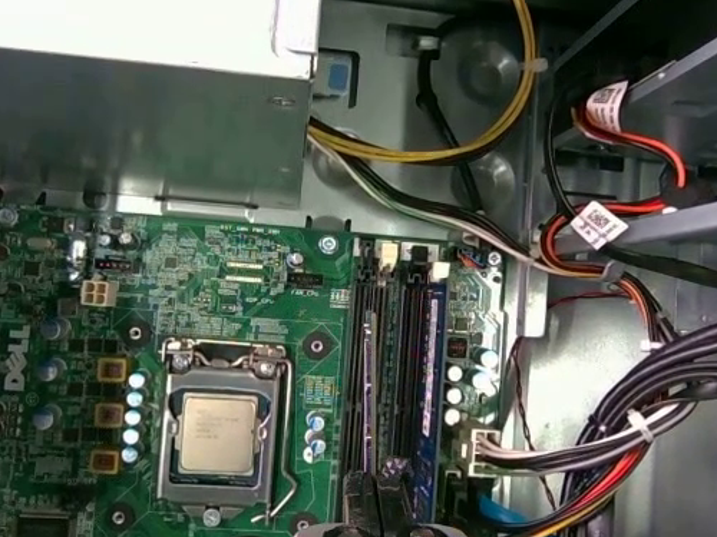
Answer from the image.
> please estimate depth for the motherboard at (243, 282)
Looks like 9.3 inches.
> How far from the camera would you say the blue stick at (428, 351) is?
Approximately 9.0 inches.
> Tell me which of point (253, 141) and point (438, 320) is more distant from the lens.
Point (438, 320) is further.
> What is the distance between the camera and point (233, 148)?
Somewhere near 6.0 inches.
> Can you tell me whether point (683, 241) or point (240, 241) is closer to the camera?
Looks like point (683, 241).
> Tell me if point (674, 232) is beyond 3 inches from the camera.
yes
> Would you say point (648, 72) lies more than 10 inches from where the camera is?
no
